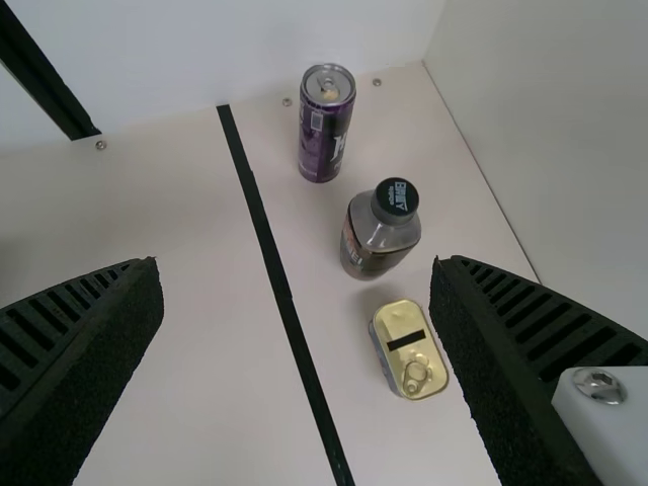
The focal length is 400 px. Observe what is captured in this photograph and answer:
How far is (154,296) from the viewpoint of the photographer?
111 mm

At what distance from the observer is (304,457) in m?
0.409

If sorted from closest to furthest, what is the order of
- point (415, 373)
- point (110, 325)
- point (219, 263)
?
point (110, 325), point (415, 373), point (219, 263)

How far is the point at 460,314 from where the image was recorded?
0.093 m

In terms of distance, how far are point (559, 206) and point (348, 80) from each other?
268 mm

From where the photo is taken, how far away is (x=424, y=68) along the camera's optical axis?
0.612 meters

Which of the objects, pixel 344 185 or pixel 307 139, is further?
pixel 344 185

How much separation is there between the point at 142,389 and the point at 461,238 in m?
0.415

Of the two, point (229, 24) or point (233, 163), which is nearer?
point (229, 24)

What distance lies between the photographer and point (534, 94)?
1.396 ft

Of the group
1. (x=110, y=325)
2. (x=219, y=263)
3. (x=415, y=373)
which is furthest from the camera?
(x=219, y=263)

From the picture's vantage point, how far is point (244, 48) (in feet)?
1.592

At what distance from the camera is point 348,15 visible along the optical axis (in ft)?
1.617

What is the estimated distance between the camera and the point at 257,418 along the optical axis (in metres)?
0.419

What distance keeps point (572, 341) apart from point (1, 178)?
24.67 inches

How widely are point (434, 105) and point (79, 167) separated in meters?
0.498

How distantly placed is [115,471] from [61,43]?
1.431ft

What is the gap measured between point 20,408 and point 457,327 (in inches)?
3.41

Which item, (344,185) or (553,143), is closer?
(553,143)

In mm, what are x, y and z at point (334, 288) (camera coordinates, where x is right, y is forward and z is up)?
(12, 477, -54)

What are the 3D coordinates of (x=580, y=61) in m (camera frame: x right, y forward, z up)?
(0.236, 0.363, 0.168)

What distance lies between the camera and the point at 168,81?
491mm

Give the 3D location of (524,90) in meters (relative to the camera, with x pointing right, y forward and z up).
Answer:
(0.222, 0.436, 0.168)
